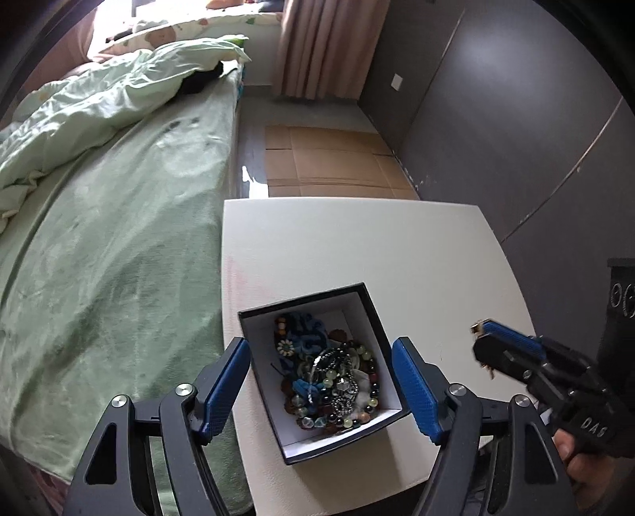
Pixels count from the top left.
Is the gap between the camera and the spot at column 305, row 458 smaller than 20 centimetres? Yes.
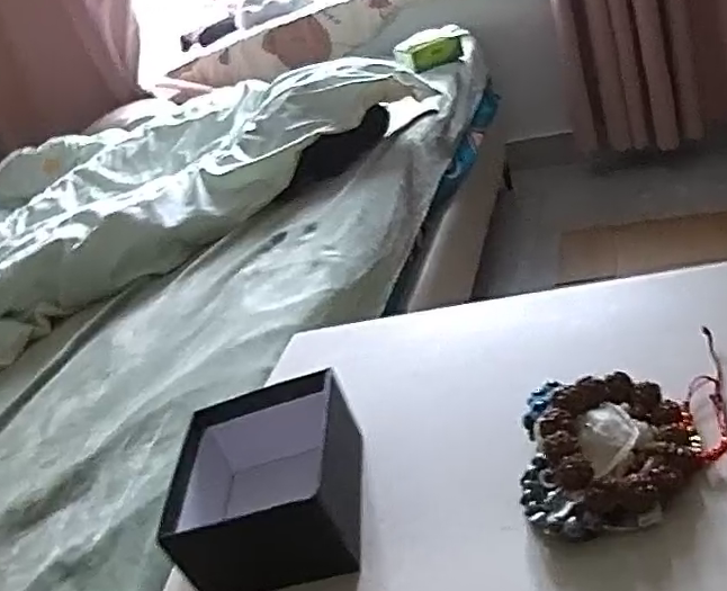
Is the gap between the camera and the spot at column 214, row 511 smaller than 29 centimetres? No.
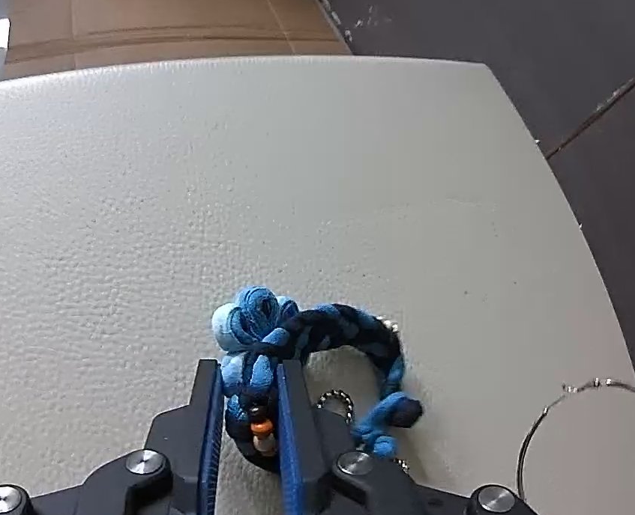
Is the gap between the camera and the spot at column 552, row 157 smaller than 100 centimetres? Yes.
